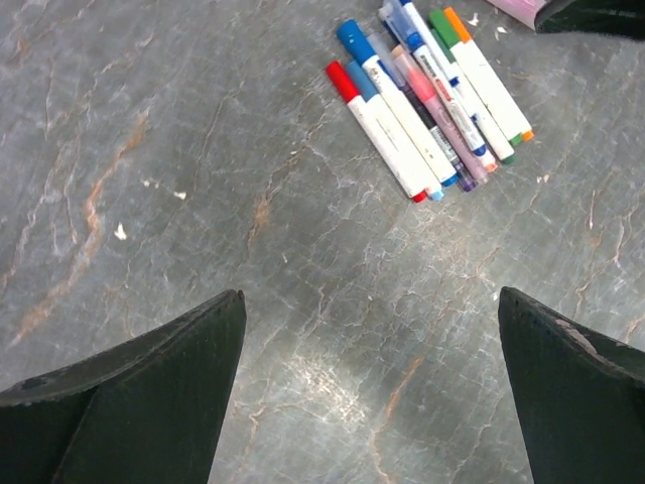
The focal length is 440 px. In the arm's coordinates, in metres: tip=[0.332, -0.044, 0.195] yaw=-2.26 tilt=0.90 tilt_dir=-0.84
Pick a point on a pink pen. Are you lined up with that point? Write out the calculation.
Pink pen: pixel (405, 65)
Going straight down, the gripper lands at: (328, 268)
Error right in the image ≈ 0.056 m
Error up in the image ≈ 0.151 m
Image right, in the arm's axes = (cos(yaw), sin(yaw)) = (cos(-2.26), sin(-2.26)) = (-0.636, -0.772)
Image up, in the arm's axes = (-sin(yaw), cos(yaw)) = (0.772, -0.636)
Move = error right × image right + error up × image up = 0.056 × (-0.636, -0.772) + 0.151 × (0.772, -0.636) = (0.081, -0.139) m
Target = tip + move = (0.332, -0.044) + (0.081, -0.139) = (0.413, -0.183) m
Distance to move = √(0.081² + (-0.139)²) = 0.161 m
Lined up (within 0.02 m)? 0.161 ≥ 0.02, so no
